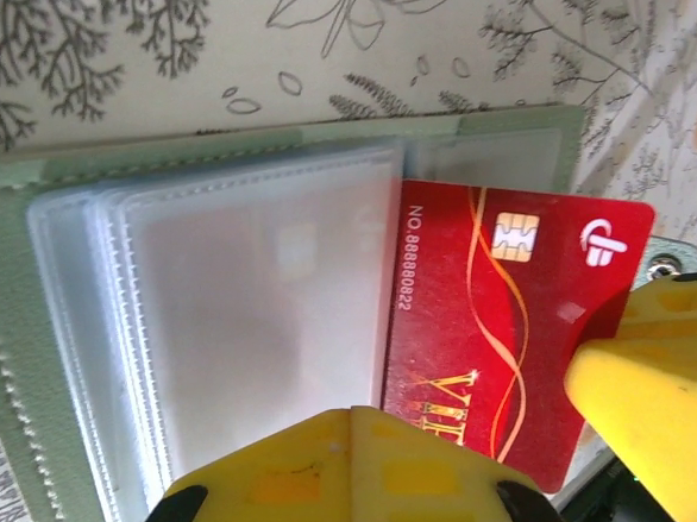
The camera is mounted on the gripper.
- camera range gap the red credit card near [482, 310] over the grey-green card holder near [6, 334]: 0.044 m.
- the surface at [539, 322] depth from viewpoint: 0.106 m.
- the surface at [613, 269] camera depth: 0.098 m.
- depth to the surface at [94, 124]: 0.068 m.
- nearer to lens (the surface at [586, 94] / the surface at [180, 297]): The surface at [180, 297].
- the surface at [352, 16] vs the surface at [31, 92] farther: The surface at [352, 16].
